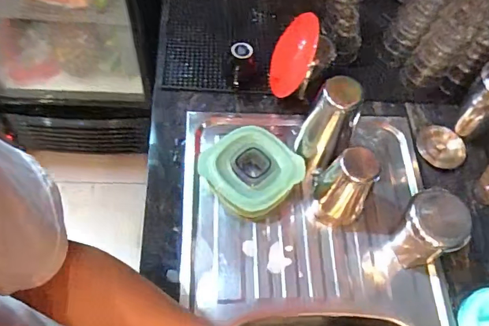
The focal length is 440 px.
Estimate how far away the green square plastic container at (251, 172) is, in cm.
69.4
